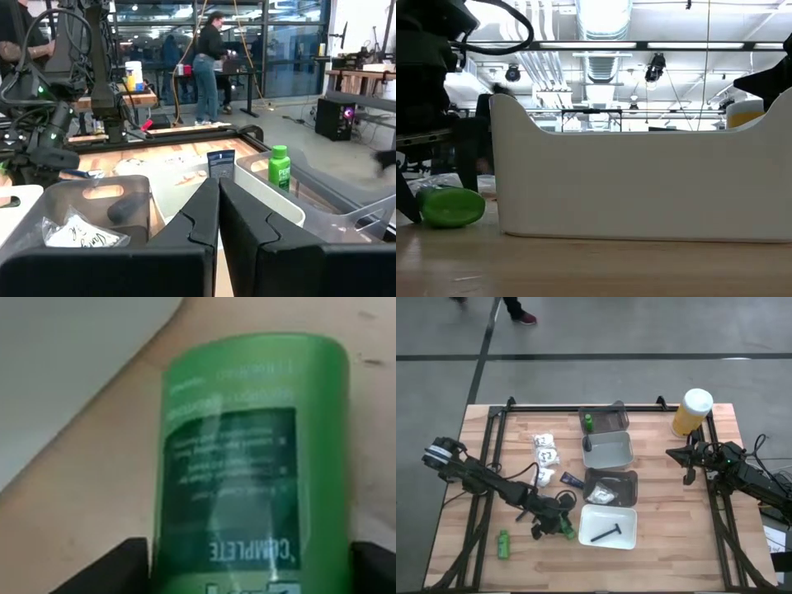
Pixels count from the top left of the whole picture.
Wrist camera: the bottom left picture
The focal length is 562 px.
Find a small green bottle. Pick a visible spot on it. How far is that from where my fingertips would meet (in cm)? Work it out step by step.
Where the fingertips would meet: pixel (252, 564), depth ~ 11.0 cm
Small green bottle: pixel (248, 480), depth ~ 9.6 cm
Ahead = object depth - fingertip depth = 9.6 - 11.0 = -1.4 cm
Right of the fingertips ~ -0.2 cm
Down from the fingertips ~ -1.7 cm
Total distance = sqrt(ahead**2 + right**2 + down**2) = sqrt((-1.4)**2 + (-0.2)**2 + (-1.7)**2) = 2.2 cm
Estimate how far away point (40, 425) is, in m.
0.136
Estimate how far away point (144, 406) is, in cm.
13.9
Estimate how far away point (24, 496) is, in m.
0.140
